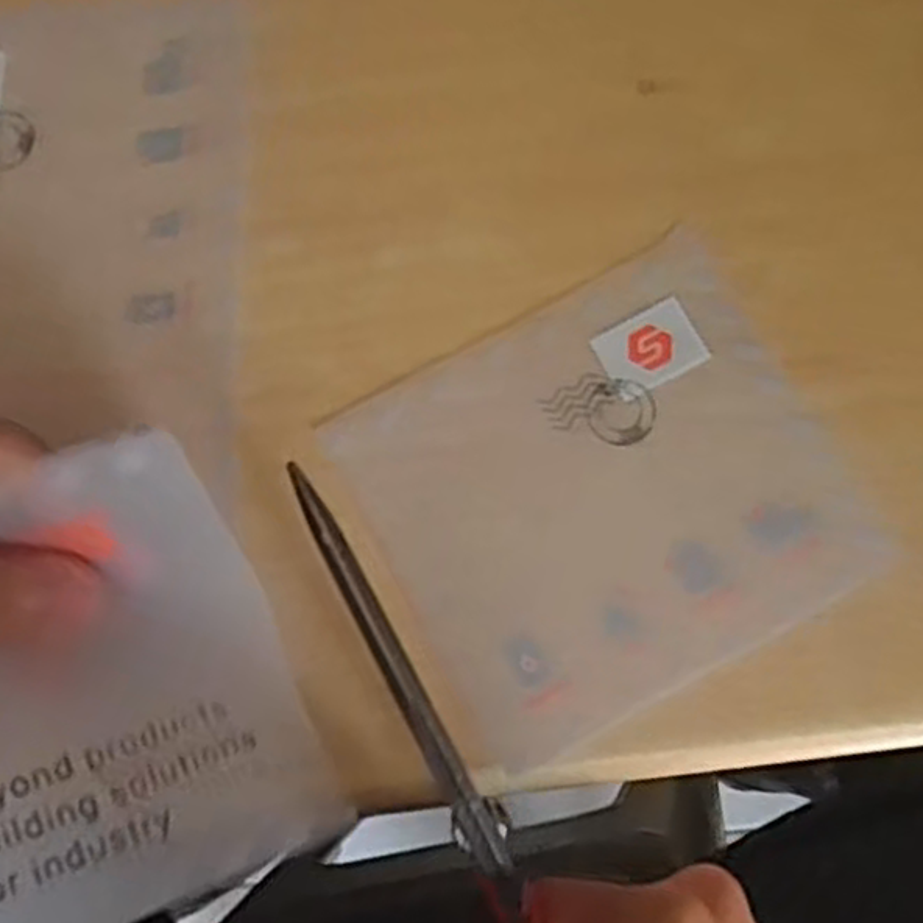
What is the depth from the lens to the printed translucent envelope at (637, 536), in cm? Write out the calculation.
Opposite edges: (391, 622), (801, 398)
Real span parallel to the image plane ~ 12.7 cm
Apparent span = sqrt((801 - 391)**2 + (622 - 398)**2) = 467 px
Focal length ~ 1060 px
Distance = focal length * real span / apparent span = 1060 * 12.7 / 467 = 28.8 cm
